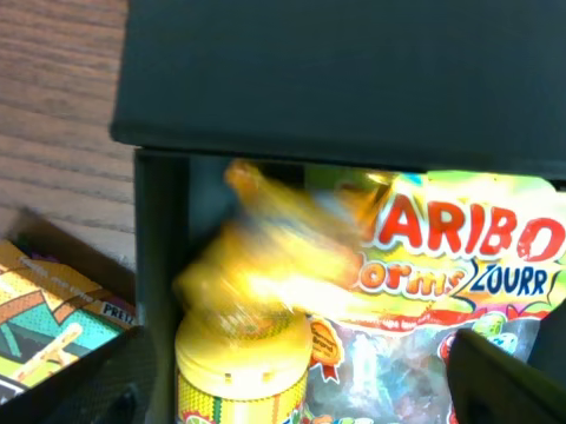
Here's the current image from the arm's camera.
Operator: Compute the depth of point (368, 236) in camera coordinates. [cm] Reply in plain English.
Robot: In this image, the depth of point (368, 236) is roughly 15.9 centimeters.
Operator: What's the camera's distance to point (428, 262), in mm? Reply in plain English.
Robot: Point (428, 262) appears at a camera distance of 161 millimeters.
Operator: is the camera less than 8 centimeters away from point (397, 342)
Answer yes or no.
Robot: No.
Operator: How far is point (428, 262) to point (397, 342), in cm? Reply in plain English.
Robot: The actual distance between point (428, 262) and point (397, 342) is close to 4.0 centimeters.
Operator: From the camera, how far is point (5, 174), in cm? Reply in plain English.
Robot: Along the camera's viewing axis, point (5, 174) is 17.3 centimeters out.
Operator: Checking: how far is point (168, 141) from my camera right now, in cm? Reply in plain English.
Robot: Along the camera's viewing axis, point (168, 141) is 9.3 centimeters out.
